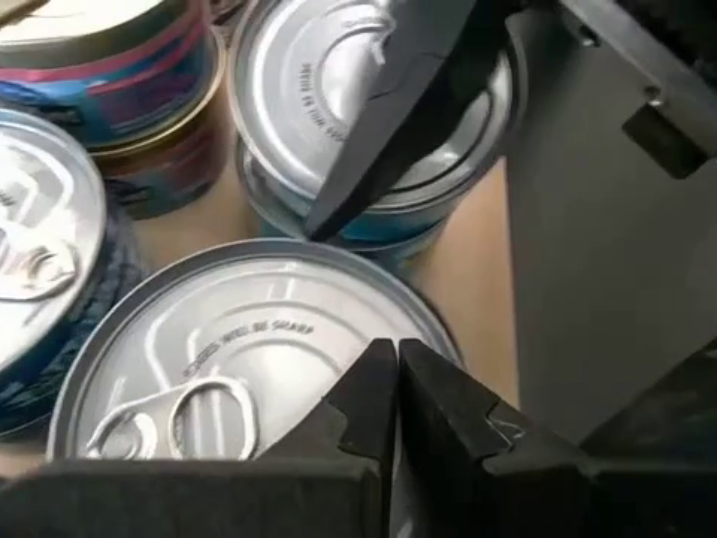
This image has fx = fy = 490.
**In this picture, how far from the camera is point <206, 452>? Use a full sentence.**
The z-distance from the camera to point <206, 452> is 96 mm.

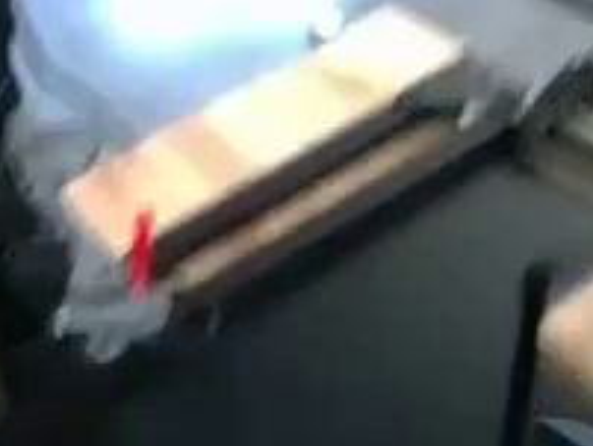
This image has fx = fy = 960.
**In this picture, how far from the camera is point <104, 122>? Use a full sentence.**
The z-distance from the camera to point <104, 122> is 2127 mm.

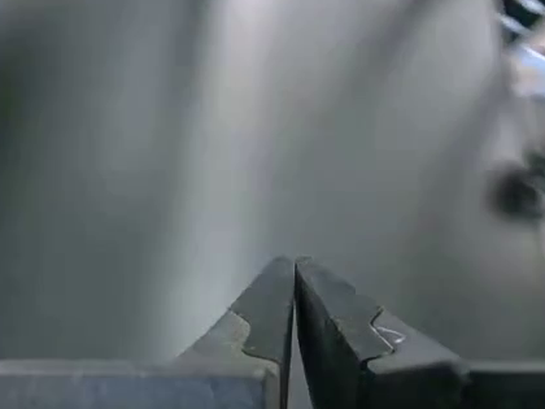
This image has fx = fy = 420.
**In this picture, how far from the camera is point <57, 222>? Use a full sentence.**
The z-distance from the camera to point <57, 222> is 281 mm.

